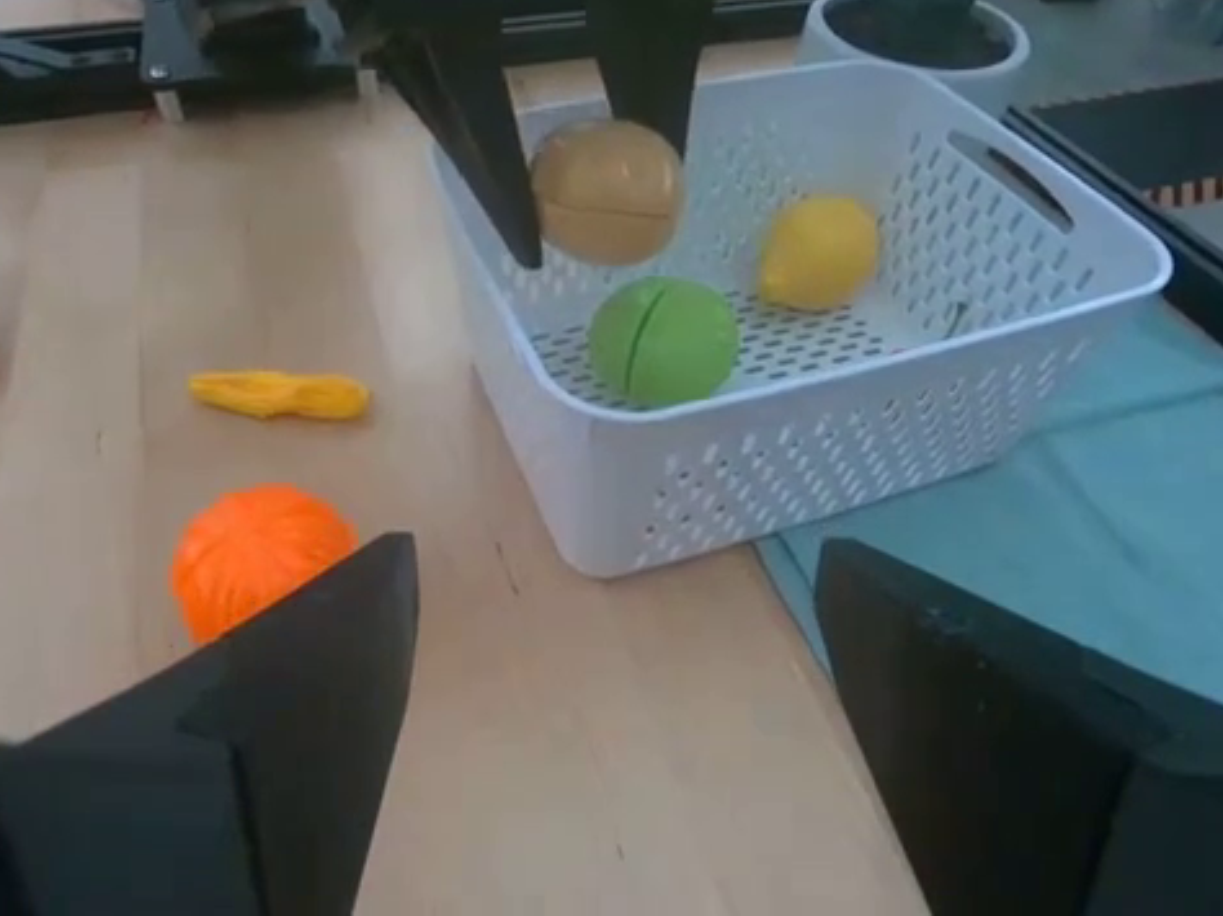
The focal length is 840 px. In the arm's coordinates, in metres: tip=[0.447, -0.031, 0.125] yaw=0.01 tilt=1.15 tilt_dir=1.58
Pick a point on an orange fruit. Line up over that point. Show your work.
Orange fruit: pixel (256, 556)
Going straight down, the gripper lands at: (585, 907)
Error right in the image ≈ -0.088 m
Error up in the image ≈ 0.075 m
Image right, in the arm's axes = (cos(yaw), sin(yaw)) = (cos(0.01), sin(0.01)) = (1.000, 0.010)
Image up, in the arm's axes = (-sin(yaw), cos(yaw)) = (-0.010, 1.000)
Move = error right * image right + error up * image up = -0.088 * (1.000, 0.010) + 0.075 * (-0.010, 1.000) = (-0.089, 0.074) m
Goal = tip + move = (0.447, -0.031) + (-0.089, 0.074) = (0.358, 0.043) m
Length of the move = sqrt((-0.089)^2 + 0.074^2) = 0.116 m
Already lined up (within 0.02 m)? 0.116 >= 0.02, so no
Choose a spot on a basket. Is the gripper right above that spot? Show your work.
Basket: pixel (829, 427)
Going straight down, the gripper lands at: (585, 907)
Error right in the image ≈ 0.066 m
Error up in the image ≈ 0.099 m
Image right, in the arm's axes = (cos(yaw), sin(yaw)) = (cos(0.01), sin(0.01)) = (1.000, 0.010)
Image up, in the arm's axes = (-sin(yaw), cos(yaw)) = (-0.010, 1.000)
Move = error right * image right + error up * image up = 0.066 * (1.000, 0.010) + 0.099 * (-0.010, 1.000) = (0.065, 0.100) m
Goal = tip + move = (0.447, -0.031) + (0.065, 0.100) = (0.512, 0.069) m
Length of the move = sqrt(0.065^2 + 0.100^2) = 0.119 m
Lined up (within 0.02 m)? 0.119 >= 0.02, so no
